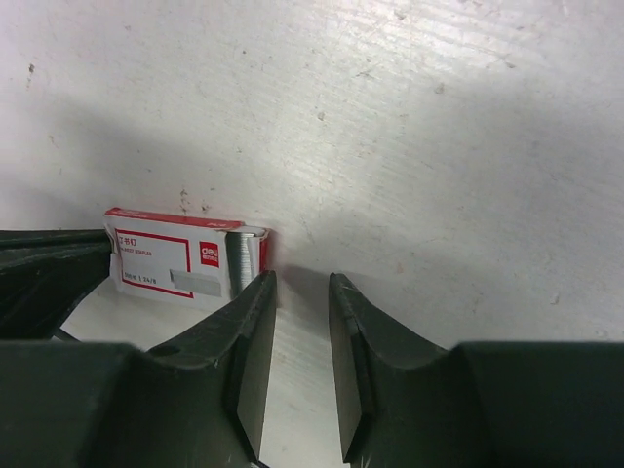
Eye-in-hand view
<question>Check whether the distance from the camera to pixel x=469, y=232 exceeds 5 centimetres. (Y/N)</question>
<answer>Y</answer>
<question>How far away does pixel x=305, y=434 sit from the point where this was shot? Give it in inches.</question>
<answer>Depth: 7.1 inches.</answer>
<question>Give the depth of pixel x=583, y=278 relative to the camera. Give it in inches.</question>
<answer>That's 4.7 inches.</answer>
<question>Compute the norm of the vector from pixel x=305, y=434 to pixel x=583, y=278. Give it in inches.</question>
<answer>5.3 inches</answer>
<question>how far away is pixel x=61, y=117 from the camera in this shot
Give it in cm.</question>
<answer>Somewhere near 17.7 centimetres.</answer>
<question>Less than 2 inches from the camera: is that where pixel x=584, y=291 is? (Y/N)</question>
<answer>N</answer>
